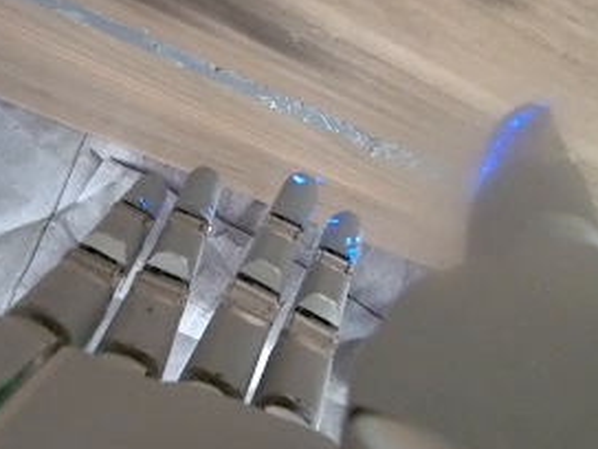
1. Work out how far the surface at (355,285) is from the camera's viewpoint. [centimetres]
About 57 centimetres.
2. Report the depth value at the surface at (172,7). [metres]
About 0.20 metres.
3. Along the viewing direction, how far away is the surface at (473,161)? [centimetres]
About 26 centimetres.
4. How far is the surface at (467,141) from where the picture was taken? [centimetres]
About 24 centimetres.
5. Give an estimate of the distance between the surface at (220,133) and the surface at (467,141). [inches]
About 7 inches.
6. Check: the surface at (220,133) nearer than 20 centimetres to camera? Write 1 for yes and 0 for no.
0
